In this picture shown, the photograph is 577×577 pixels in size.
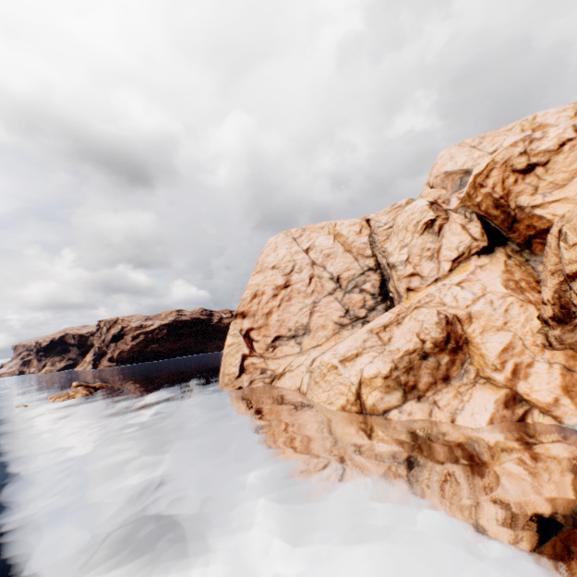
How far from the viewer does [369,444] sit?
19986mm

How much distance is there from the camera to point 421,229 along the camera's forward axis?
1532 inches

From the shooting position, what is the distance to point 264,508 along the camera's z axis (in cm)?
1469

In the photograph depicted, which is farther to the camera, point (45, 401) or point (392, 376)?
point (45, 401)

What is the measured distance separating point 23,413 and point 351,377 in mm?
47633

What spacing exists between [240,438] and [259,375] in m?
19.1

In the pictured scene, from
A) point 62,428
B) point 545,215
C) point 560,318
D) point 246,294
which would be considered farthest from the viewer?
point 246,294

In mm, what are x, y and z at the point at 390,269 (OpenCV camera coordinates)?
(14956, -2791, 43239)

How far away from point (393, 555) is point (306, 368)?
26.7 metres

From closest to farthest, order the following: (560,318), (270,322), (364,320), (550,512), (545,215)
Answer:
(550,512), (560,318), (545,215), (364,320), (270,322)

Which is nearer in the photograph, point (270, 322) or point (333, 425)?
point (333, 425)

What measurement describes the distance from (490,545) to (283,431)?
50.8 feet

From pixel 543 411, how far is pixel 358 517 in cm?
1613

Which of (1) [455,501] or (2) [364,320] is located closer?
(1) [455,501]

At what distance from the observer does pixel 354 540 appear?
12.0m

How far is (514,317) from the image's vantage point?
25153 mm

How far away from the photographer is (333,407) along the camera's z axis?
1097 inches

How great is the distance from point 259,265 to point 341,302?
18.9 meters

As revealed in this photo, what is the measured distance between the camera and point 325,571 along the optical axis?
10684 millimetres

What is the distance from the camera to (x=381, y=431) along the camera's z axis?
71.4 ft

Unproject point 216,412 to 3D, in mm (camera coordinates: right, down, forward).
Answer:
(-7730, 13293, 31600)

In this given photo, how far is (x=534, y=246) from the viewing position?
105 feet

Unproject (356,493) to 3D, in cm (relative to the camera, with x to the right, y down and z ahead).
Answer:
(346, 1040, 1497)
